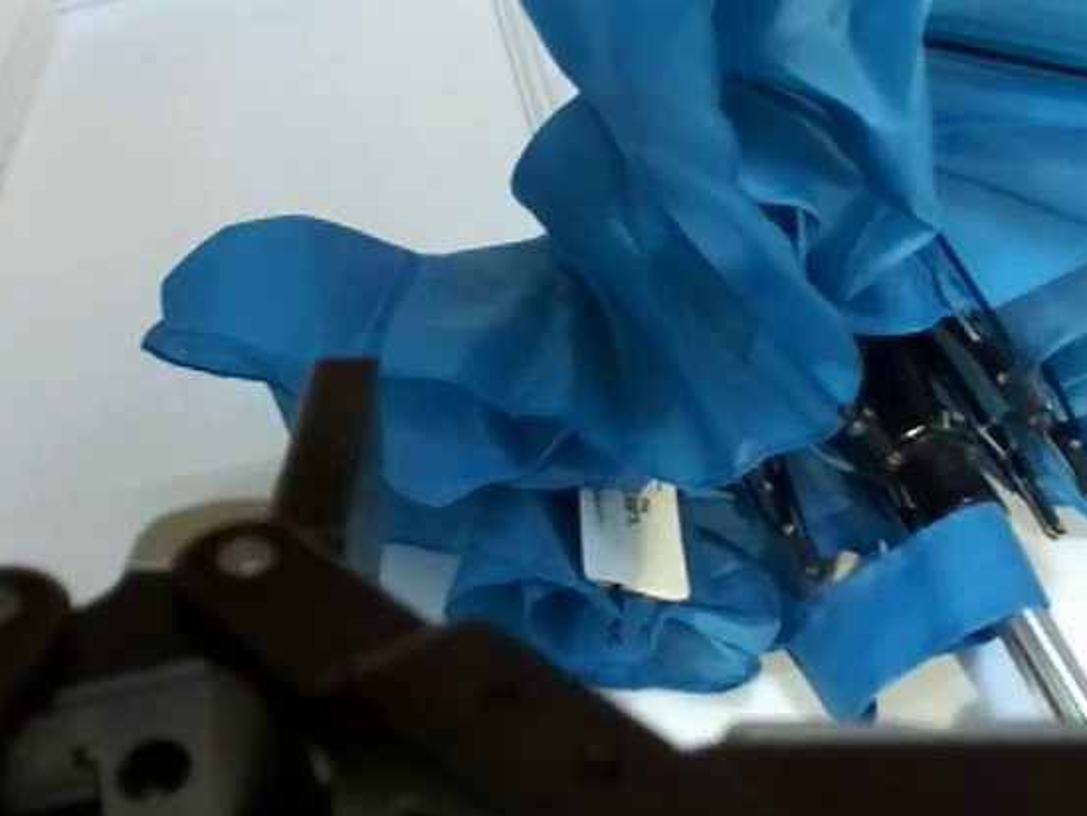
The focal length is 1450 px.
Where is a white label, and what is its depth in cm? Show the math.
Pixel: (624, 517)
Edge pixels: (627, 493), (639, 591)
Size in pixels = √((639 - 627)² + (591 - 493)²) = 99 px
Physical size ≈ 2.6 cm
Distance = focal length · physical size / size in pixels = 1450 · 2.6 / 99 = 38.1 cm
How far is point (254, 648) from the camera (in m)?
0.104
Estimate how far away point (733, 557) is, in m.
0.371
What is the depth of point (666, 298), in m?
0.354
